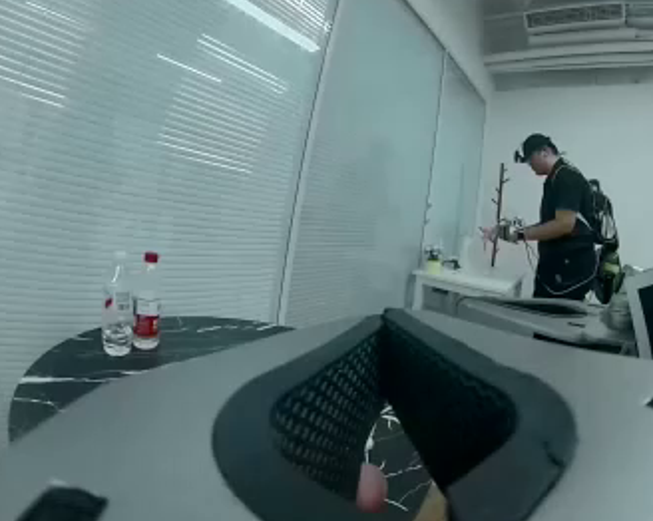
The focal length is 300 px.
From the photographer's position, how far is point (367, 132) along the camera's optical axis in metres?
1.294

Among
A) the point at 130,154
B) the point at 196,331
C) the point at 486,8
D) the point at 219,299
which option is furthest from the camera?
the point at 486,8

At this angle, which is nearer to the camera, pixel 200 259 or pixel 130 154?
pixel 130 154

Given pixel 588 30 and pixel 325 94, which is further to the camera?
pixel 588 30

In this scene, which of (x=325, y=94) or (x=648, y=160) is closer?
(x=325, y=94)

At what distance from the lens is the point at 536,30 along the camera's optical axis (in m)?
1.587

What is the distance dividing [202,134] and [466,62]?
7.070 ft

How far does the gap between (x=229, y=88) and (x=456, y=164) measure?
179.9cm

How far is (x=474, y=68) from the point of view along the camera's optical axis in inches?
78.05

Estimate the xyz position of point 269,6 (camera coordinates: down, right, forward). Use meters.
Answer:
(-0.847, -0.244, 0.801)

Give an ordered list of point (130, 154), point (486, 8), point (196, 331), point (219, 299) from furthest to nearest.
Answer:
point (486, 8) > point (219, 299) > point (196, 331) > point (130, 154)

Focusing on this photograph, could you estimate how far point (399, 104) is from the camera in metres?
1.404

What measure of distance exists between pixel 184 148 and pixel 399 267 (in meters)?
1.314

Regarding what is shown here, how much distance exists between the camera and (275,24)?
0.842 m

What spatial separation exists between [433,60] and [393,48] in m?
0.474

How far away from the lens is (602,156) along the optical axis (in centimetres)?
187.6

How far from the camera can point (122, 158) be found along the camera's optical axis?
2.356ft

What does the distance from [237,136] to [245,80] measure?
18.7 cm

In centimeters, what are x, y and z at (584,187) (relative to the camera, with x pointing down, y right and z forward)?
(-28.7, 130.4, 115.6)

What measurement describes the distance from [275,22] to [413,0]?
1.022 meters

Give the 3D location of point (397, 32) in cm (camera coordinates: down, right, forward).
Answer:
(-120.0, 34.2, 124.9)

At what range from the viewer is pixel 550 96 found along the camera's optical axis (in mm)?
2065

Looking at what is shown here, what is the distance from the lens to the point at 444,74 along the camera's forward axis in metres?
1.683
